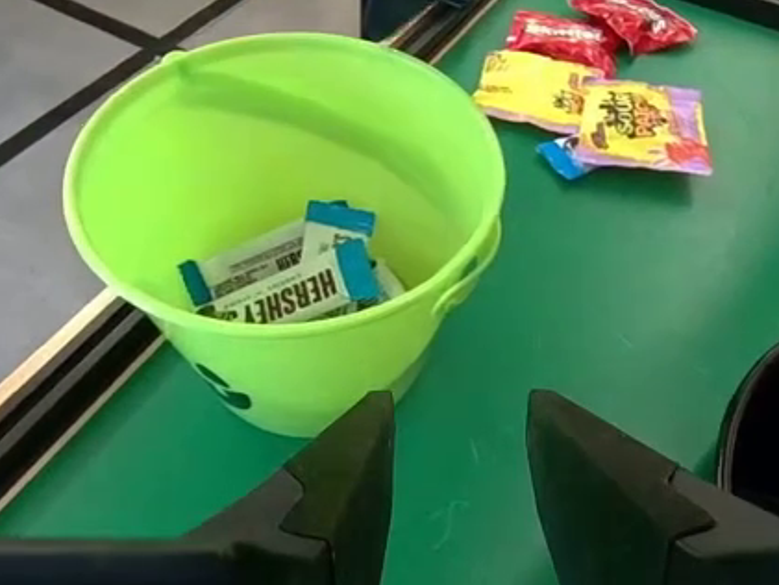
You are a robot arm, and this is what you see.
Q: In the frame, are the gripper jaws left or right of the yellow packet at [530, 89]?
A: left
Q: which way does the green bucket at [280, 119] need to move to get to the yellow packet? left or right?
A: right
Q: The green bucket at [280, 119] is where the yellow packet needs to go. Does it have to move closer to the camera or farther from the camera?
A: closer
